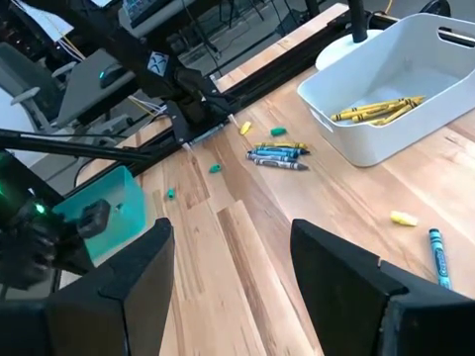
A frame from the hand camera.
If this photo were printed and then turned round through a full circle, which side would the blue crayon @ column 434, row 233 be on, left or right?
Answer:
right
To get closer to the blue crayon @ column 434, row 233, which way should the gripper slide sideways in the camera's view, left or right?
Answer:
right
